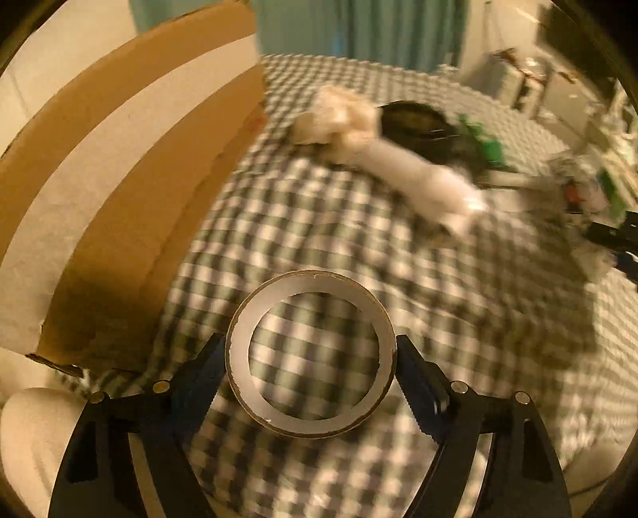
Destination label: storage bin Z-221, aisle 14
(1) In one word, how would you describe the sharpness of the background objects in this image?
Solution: Blurry
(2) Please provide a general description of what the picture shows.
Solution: The picture shows a roll of tape between two black gripper fingers above a checked cloth, with a brown cardboard object to the left and assorted items in the background.
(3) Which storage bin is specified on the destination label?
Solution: Storage bin Z-221
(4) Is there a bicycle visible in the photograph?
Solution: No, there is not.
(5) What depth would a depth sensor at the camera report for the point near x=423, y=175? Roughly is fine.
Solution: 5 in.
